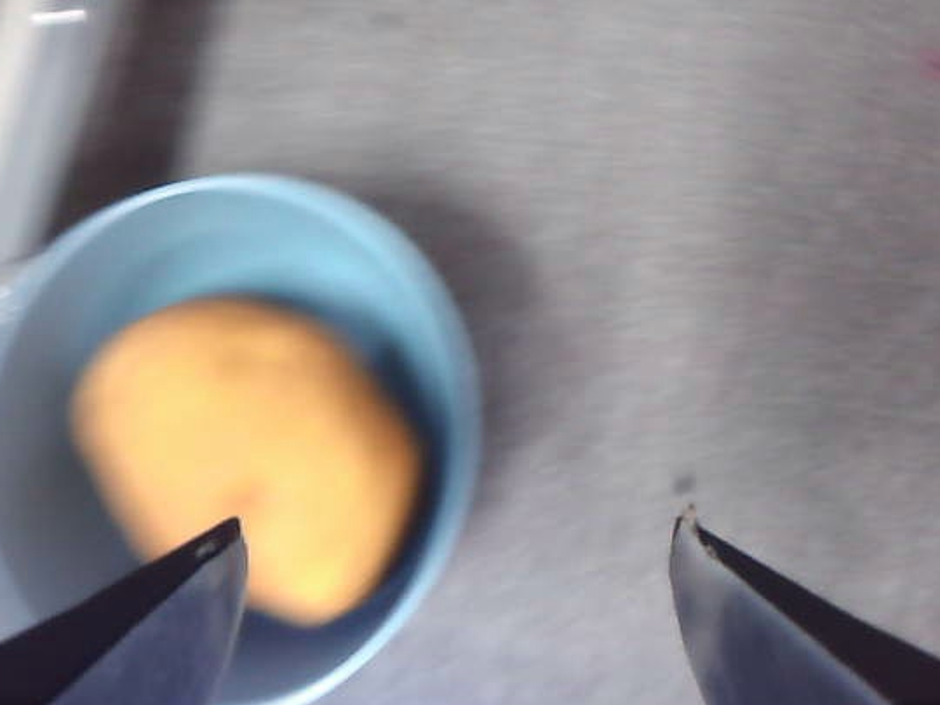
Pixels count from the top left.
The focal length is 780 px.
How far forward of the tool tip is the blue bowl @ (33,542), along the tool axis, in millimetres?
About 54 mm, forward only.
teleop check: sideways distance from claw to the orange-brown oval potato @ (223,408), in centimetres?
My estimate is 5.4 cm left.
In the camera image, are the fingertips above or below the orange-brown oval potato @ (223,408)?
In the camera image, the fingertips are below the orange-brown oval potato @ (223,408).
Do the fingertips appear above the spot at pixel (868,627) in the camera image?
Yes.
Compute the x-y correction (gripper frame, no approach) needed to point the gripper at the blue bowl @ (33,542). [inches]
Shift 4.2 in left and 1.4 in down.
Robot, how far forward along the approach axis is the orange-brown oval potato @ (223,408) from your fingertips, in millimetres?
Around 52 mm to go.
